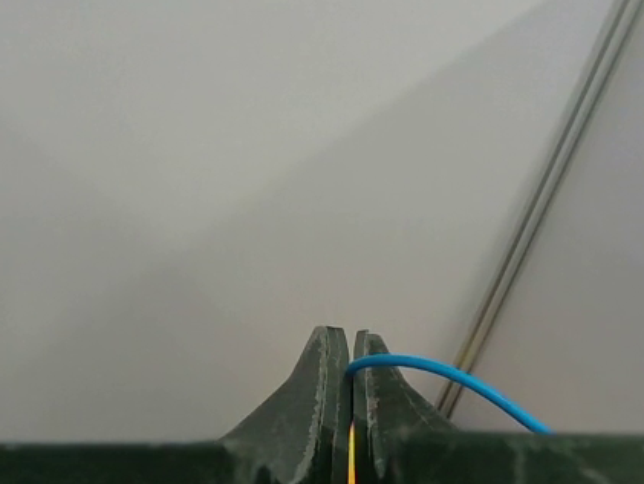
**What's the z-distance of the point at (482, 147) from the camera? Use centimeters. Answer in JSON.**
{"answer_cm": 84.9}

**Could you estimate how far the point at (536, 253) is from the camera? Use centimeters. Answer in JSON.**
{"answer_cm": 95.0}

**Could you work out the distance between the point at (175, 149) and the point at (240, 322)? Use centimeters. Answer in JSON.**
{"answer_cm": 26.0}

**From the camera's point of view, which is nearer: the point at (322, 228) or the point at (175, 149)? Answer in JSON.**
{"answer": "point at (175, 149)"}

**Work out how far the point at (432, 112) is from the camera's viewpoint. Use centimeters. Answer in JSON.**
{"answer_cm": 78.0}

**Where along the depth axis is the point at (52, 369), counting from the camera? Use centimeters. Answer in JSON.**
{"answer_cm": 70.9}

